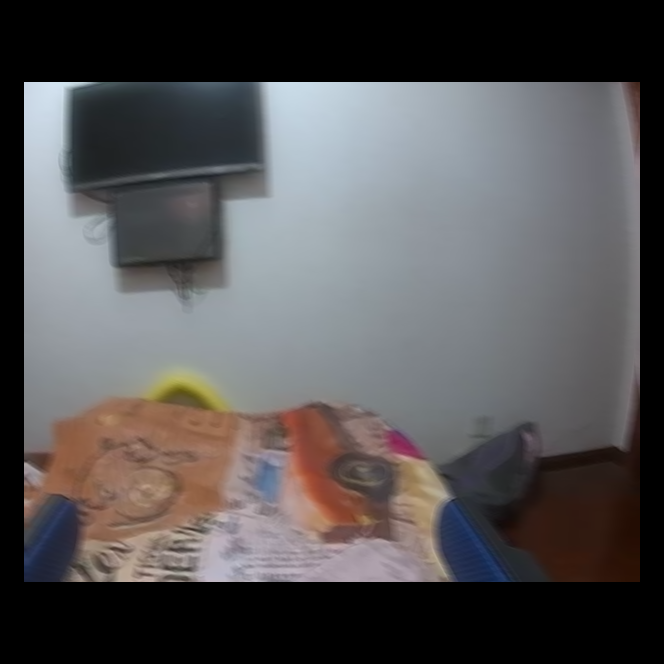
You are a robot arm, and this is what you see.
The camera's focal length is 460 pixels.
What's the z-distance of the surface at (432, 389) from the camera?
~6.0 feet
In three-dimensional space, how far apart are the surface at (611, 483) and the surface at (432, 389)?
~3.4 feet
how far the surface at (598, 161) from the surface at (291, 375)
~5.6 feet
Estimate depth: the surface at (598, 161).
~5.9 feet
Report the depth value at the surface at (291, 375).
~5.7 feet
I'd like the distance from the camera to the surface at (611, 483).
~5.9 feet
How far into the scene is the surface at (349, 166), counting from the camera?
~5.4 feet
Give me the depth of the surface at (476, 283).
~5.8 feet
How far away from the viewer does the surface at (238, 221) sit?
~5.3 feet
